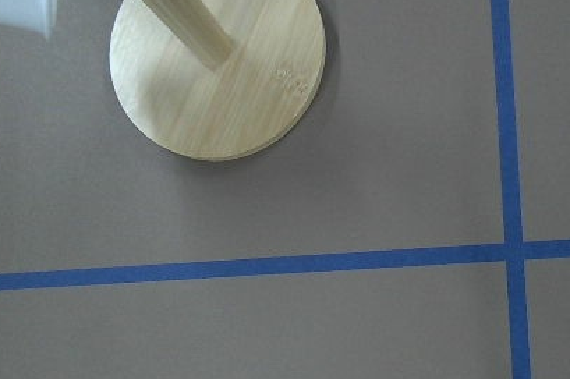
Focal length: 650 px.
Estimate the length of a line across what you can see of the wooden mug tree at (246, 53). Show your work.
True span ~ 12.6 cm
Endpoints: (110, 53), (324, 53)
Span in the image = 324 - 110 = 214 px
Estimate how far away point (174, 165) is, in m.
0.385
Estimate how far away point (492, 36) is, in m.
0.364
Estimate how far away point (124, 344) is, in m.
0.386
